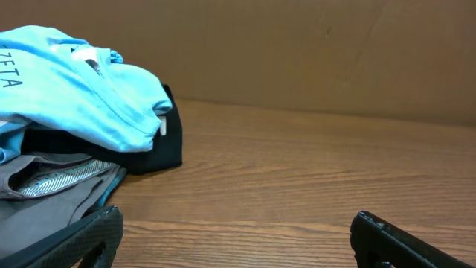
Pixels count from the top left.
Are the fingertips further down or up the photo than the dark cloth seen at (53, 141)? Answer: down
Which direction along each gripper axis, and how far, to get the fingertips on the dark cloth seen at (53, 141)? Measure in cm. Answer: left by 20.7 cm, down by 5.3 cm and forward by 16.6 cm
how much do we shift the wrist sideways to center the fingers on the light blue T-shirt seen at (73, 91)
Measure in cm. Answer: left by 18.2 cm
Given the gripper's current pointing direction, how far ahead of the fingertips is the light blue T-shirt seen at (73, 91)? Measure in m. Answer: 0.186 m
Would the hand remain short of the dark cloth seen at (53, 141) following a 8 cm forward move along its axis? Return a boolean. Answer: true
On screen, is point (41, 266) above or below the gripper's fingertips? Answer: below
